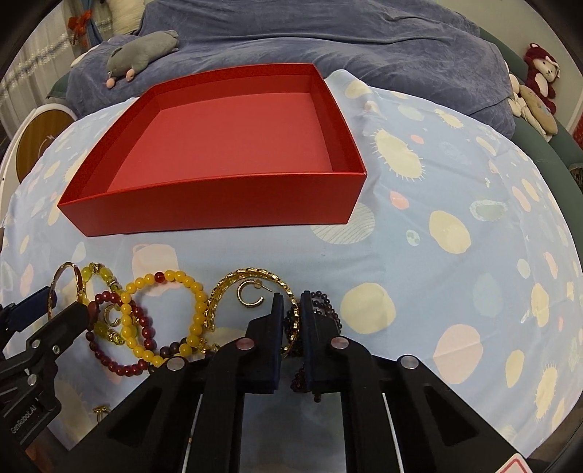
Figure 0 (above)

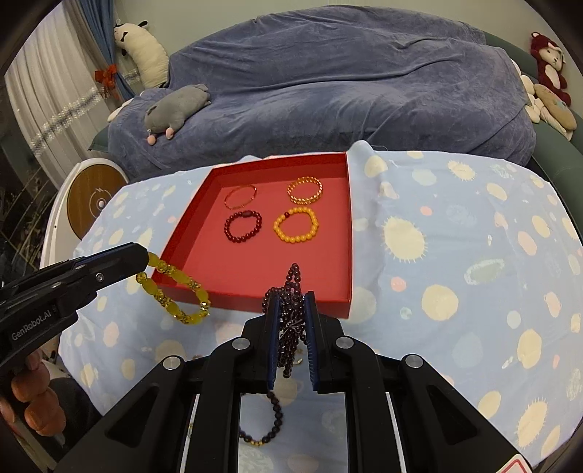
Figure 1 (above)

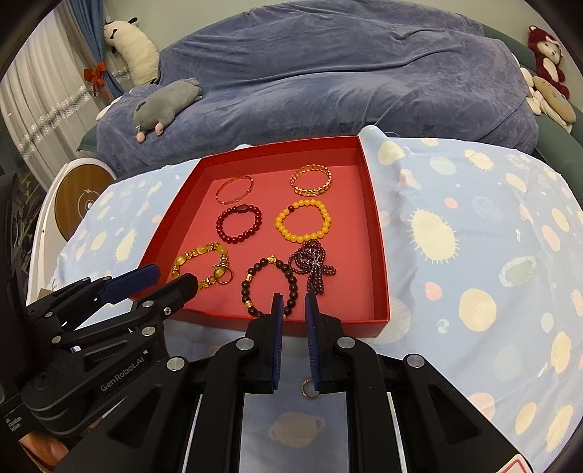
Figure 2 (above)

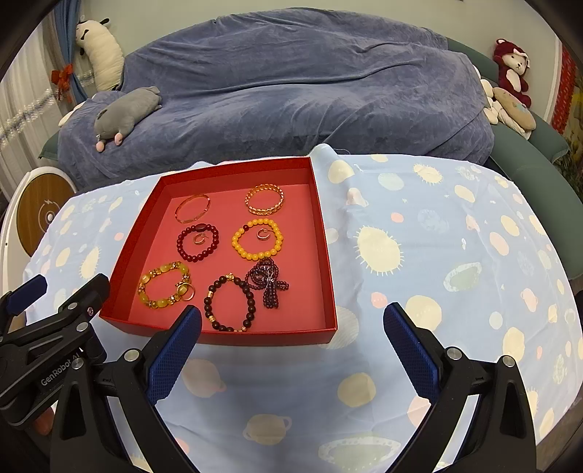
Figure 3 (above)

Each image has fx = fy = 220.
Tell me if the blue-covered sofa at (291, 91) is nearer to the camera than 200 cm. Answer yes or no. yes
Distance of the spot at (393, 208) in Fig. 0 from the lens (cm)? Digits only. 16.6
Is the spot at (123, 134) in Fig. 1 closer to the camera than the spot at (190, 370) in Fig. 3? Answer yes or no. no
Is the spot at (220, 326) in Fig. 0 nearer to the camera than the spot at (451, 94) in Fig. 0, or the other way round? spot at (220, 326) in Fig. 0
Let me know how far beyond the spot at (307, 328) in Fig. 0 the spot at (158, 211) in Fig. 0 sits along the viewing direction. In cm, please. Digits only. 4.3
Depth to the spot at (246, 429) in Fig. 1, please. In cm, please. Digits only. 16.8
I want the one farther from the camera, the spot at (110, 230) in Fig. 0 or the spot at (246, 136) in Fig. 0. spot at (246, 136) in Fig. 0
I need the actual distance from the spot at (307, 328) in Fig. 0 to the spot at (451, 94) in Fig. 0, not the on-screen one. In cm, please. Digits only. 101.1
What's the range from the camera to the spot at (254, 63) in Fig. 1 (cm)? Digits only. 94.9
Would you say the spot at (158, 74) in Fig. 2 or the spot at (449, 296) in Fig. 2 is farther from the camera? spot at (158, 74) in Fig. 2
